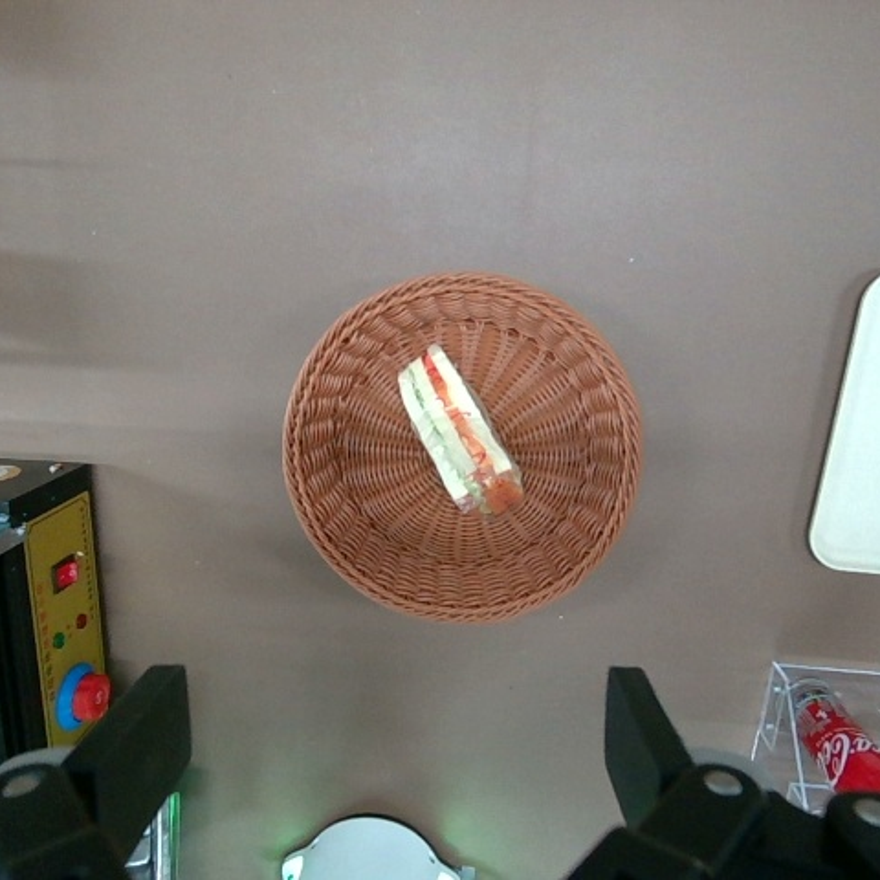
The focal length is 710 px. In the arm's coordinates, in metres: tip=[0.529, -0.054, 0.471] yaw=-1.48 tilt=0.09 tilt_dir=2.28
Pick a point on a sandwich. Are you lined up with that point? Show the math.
Sandwich: at (459, 433)
Going straight down, the gripper lands at: (472, 409)
Error right in the image: about -0.009 m
Error up in the image: about -0.016 m
Image right, in the arm's axes = (cos(yaw), sin(yaw)) = (cos(-1.48), sin(-1.48)) = (0.091, -0.996)
Image up, in the arm's axes = (-sin(yaw), cos(yaw)) = (0.996, 0.091)
Move = error right * image right + error up * image up = -0.009 * (0.091, -0.996) + (-0.016) * (0.996, 0.091) = (-0.017, 0.008) m
Goal = tip + move = (0.529, -0.054) + (-0.017, 0.008) = (0.512, -0.046) m
Distance to move = sqrt((-0.017)^2 + 0.008^2) = 0.019 m
Lined up (within 0.02 m)? 0.019 < 0.02, so yes
